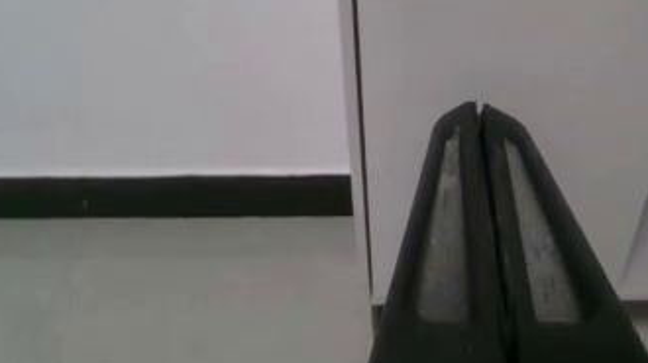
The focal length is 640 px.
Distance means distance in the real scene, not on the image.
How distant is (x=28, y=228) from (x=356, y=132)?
0.655 m

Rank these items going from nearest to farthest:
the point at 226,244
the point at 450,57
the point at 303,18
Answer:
the point at 450,57 < the point at 303,18 < the point at 226,244

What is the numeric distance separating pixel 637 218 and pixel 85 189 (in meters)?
0.715

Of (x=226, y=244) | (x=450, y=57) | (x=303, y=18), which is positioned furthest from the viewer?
(x=226, y=244)

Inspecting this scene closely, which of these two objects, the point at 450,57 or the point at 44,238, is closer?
the point at 450,57

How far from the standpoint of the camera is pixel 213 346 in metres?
0.806

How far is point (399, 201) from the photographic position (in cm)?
53.6

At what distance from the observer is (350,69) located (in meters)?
0.452

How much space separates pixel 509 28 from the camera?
431 millimetres

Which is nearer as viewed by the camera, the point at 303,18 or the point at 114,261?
the point at 303,18

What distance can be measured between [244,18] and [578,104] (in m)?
0.423

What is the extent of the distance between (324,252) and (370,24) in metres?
0.496

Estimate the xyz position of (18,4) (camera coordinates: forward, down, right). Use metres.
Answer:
(0.775, -0.200, -0.339)

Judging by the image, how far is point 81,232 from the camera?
0.958 meters

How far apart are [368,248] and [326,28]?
0.294 metres

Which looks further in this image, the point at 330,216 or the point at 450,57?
the point at 330,216

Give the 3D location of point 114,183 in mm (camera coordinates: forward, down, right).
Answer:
(927, 1, -278)

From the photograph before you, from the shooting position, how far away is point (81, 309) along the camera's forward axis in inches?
34.23

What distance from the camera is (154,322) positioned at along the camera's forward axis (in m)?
0.841

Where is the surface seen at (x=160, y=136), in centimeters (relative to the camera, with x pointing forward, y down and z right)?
(87.9, -6.0, -20.9)

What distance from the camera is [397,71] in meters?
0.456

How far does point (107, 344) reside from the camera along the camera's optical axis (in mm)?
827

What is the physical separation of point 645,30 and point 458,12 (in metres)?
0.138
